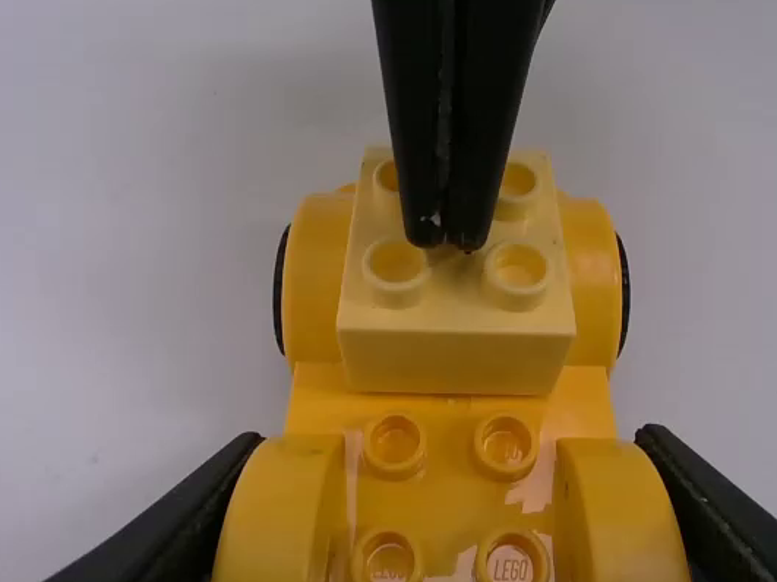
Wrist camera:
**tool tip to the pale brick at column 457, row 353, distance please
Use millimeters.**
25 mm

